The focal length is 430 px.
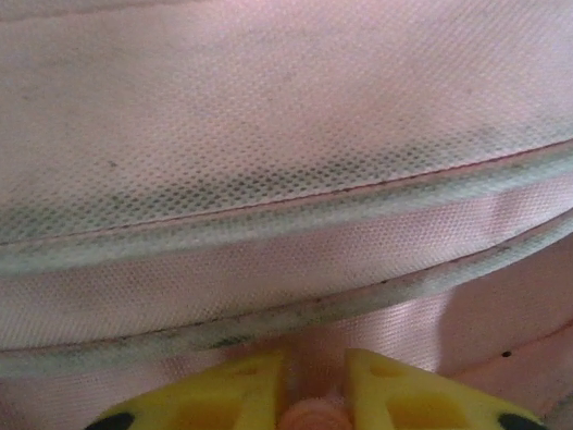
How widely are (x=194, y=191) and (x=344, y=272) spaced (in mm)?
32

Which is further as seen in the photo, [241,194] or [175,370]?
[175,370]

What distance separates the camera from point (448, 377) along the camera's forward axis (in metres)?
0.10

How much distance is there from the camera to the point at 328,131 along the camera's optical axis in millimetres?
67

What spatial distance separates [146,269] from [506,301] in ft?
0.25

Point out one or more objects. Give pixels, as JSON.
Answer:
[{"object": "backpack", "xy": [288, 111]}]

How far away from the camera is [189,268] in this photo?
0.241 feet

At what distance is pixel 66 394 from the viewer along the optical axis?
0.09 meters

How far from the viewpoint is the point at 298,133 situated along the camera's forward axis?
6.7 centimetres

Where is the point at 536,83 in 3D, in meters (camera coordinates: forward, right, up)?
(0.069, 0.042, 0.022)

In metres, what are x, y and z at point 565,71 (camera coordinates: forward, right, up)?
(0.070, 0.048, 0.024)

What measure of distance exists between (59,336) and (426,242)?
6.8 centimetres

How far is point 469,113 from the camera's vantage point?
6.8 centimetres

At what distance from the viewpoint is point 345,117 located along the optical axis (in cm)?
6.7

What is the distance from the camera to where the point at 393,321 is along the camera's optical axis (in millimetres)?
90

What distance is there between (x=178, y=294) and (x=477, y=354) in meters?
0.07

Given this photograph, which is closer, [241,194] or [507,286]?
[241,194]
